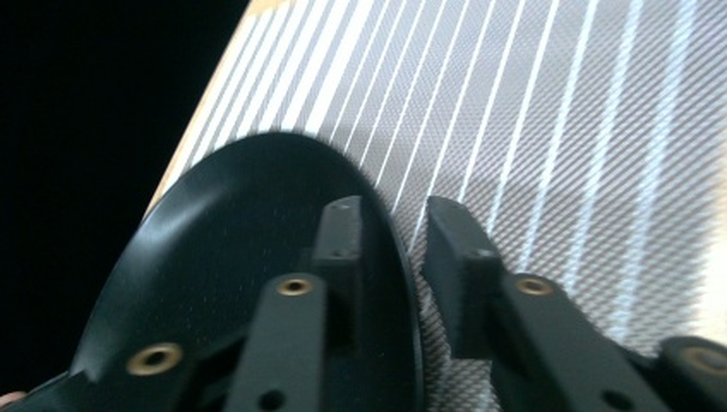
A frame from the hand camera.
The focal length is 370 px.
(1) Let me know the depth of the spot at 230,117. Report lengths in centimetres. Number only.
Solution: 25.9
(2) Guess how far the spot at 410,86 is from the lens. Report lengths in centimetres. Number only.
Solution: 16.4
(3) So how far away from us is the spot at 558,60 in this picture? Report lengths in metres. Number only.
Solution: 0.126
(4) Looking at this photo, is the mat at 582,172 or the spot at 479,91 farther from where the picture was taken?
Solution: spot at 479,91
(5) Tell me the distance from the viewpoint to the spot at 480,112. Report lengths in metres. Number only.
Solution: 0.137
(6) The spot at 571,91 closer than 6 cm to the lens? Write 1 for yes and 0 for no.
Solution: 0
